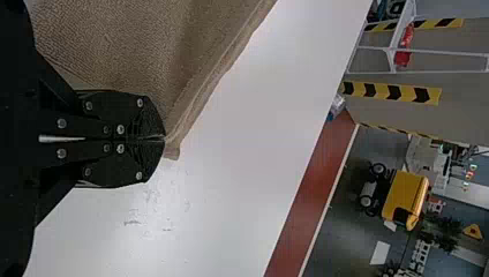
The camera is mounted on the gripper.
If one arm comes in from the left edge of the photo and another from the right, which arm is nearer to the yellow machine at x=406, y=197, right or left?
right
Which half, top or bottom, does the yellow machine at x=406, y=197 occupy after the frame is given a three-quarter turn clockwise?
top
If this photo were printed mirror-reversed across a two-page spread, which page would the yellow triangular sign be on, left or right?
left
